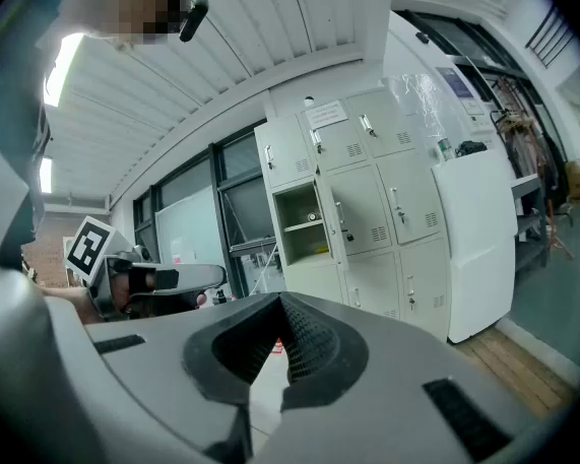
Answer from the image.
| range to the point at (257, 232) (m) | 1.815 |
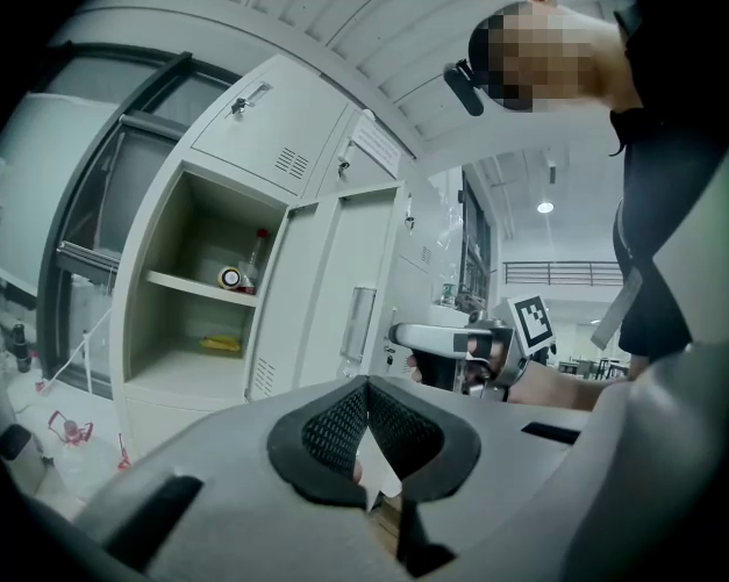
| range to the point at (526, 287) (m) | 4.346 |
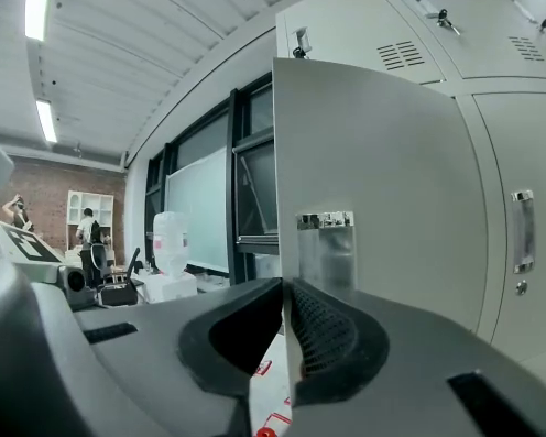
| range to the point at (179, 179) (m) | 2.209 |
